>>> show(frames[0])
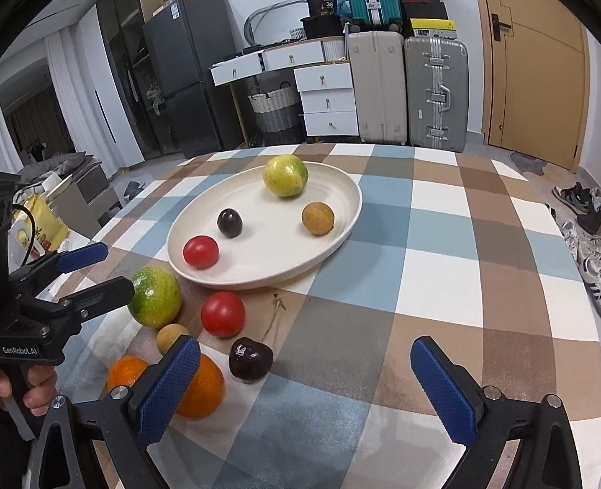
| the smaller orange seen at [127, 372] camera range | 118 mm |
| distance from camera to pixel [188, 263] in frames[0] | 215 mm |
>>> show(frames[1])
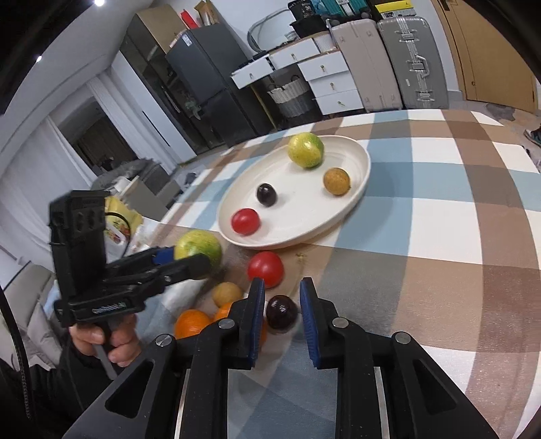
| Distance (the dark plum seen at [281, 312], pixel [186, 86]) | 2442 mm |
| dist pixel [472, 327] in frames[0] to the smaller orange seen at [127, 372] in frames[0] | 225 mm |
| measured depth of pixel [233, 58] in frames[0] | 1381 mm |
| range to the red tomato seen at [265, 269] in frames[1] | 162 mm |
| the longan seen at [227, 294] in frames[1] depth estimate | 169 mm |
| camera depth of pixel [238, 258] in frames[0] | 228 mm |
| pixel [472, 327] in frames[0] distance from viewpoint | 136 mm |
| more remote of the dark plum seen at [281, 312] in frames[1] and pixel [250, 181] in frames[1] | pixel [250, 181] in frames[1] |
